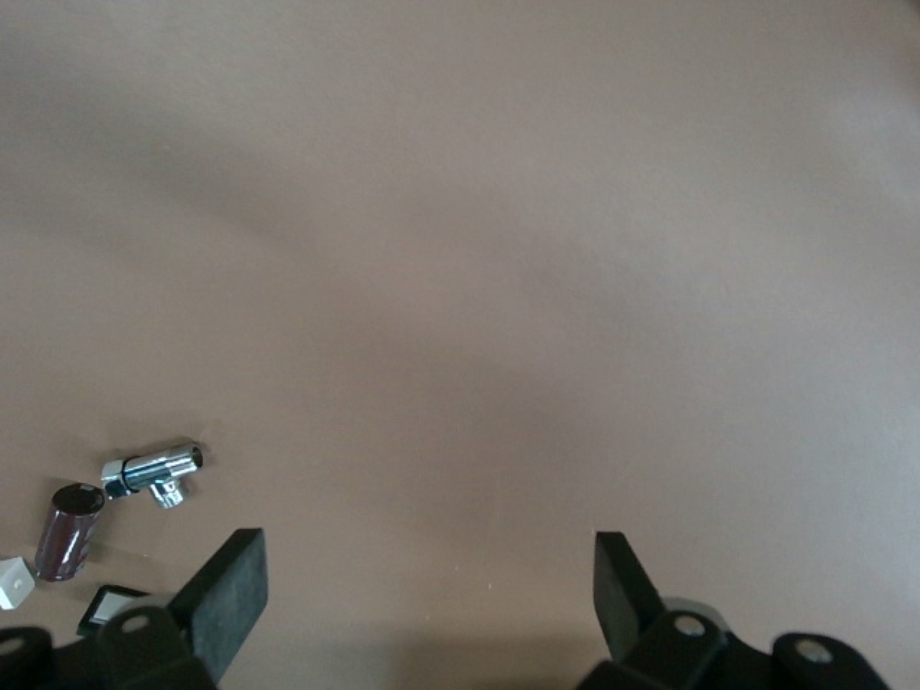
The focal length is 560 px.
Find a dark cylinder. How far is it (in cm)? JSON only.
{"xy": [66, 531], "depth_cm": 35.8}
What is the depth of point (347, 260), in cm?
34.0
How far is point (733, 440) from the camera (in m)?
0.431
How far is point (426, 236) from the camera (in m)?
0.340
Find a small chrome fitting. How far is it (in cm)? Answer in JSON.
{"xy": [153, 472], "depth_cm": 35.7}
